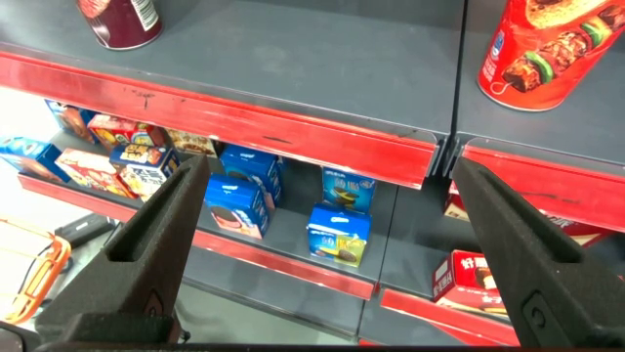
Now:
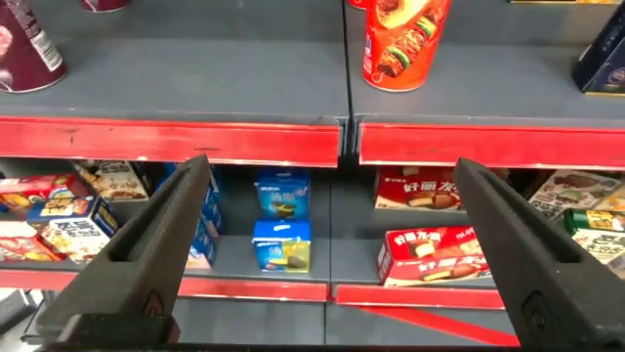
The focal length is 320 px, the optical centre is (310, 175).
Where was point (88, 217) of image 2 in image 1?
[158, 168]
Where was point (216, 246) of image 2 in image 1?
[270, 219]
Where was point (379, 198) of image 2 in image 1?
[452, 205]
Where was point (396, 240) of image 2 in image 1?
[464, 262]
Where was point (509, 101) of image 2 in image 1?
out of view
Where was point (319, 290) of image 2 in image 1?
[365, 288]
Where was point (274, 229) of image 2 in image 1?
[332, 220]
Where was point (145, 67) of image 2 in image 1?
[228, 34]
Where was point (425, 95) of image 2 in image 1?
[560, 121]
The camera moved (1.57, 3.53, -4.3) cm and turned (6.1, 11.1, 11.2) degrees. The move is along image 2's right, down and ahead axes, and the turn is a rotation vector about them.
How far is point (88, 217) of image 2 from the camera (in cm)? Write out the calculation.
Same point in image 1: (158, 168)
Lens distortion: small
Corrected for the turn = (158, 168) rotated by (-6.1, -11.1, -11.2) degrees = (77, 244)
Parallax in y = 244 - 217 = 27 px
Pixels from centre = 244 - 175 = 69 px
Depth = (focal length * move down - pixels from centre * move ahead) / parallax = (320 * 3.53 - 69 * (-4.3)) / 27 = (1129.6 - (-296.7)) / 27 = 1426.3 / 27 = 52.8 cm
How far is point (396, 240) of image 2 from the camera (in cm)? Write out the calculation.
Same point in image 1: (464, 262)
Lens distortion: small
Corrected for the turn = (464, 262) rotated by (-6.1, -11.1, -11.2) degrees = (413, 267)
Parallax in y = 267 - 240 = 27 px
Pixels from centre = 267 - 175 = 92 px
Depth = (focal length * move down - pixels from centre * move ahead) / parallax = (320 * 3.53 - 92 * (-4.3)) / 27 = (1129.6 - (-395.6)) / 27 = 1525.2 / 27 = 56.5 cm
